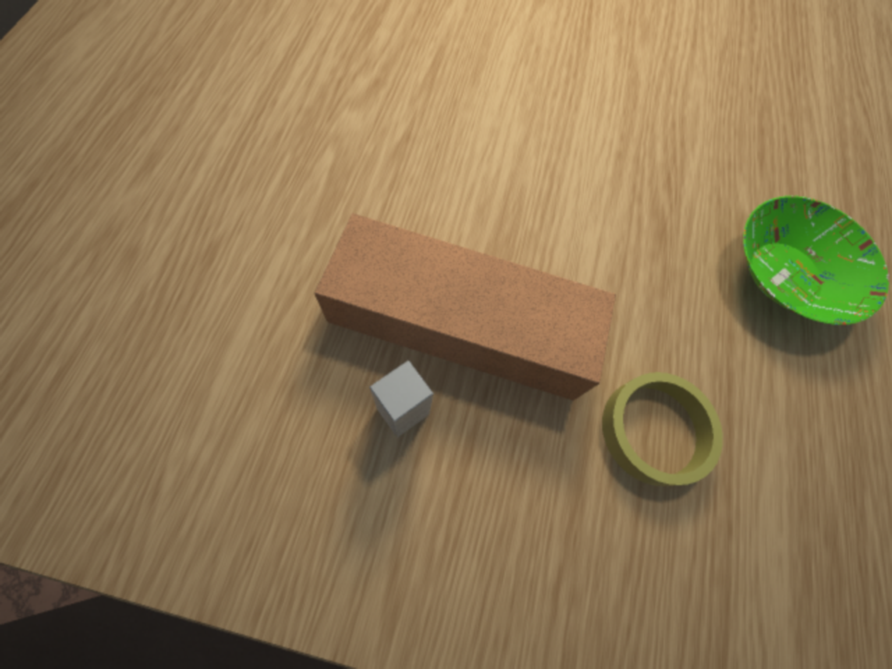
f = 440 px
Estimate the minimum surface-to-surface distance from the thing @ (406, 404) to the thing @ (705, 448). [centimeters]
15.0 centimetres
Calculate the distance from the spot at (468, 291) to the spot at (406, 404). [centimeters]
10.8 centimetres
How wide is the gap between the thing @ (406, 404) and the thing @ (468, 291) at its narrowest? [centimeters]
3.3 centimetres
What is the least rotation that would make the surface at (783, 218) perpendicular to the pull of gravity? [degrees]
47 deg
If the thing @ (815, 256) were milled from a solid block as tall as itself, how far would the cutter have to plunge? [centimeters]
3.5 centimetres
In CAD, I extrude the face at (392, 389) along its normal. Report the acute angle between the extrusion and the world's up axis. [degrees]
0 deg
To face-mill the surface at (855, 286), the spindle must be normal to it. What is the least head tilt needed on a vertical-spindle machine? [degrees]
47 deg
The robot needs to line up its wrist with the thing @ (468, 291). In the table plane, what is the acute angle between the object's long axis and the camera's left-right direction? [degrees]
17 deg
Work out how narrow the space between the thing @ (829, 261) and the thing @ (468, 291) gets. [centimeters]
14.9 centimetres
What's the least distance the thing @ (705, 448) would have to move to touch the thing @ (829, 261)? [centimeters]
11.5 centimetres
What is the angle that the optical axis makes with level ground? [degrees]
69 deg
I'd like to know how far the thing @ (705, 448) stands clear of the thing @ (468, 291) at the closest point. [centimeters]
2.8 centimetres
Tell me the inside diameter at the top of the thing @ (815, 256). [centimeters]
13.6 centimetres
